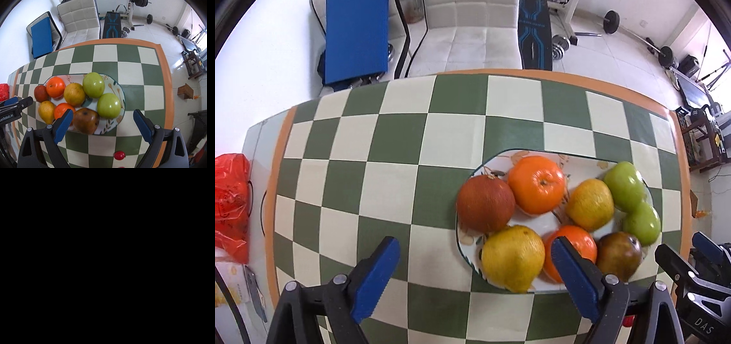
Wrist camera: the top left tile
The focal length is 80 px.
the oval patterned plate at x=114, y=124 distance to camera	0.176m
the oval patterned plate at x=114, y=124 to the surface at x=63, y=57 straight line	0.285m
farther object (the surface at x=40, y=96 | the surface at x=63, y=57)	The surface at x=63, y=57
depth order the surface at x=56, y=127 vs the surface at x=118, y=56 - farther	The surface at x=118, y=56
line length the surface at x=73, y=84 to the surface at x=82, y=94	0.030m
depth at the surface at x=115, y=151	0.178m
